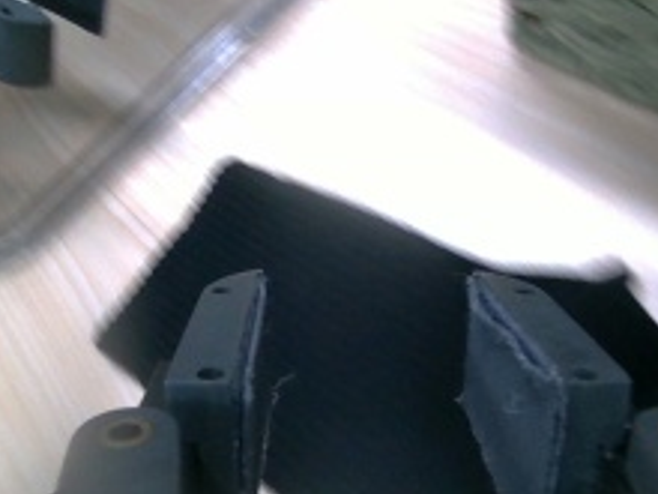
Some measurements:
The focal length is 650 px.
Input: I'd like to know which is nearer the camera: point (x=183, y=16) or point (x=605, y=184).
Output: Looking at point (x=183, y=16) and point (x=605, y=184), what sits nearer the lens is point (x=605, y=184).
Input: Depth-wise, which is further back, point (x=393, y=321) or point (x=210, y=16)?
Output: Of point (x=393, y=321) and point (x=210, y=16), the more distant from the viewpoint is point (x=210, y=16).
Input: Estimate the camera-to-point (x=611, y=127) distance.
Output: From the viewpoint of this photo, point (x=611, y=127) is 17.1 centimetres away.
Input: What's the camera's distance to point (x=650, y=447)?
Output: Point (x=650, y=447) has a depth from the camera of 6.5 centimetres.
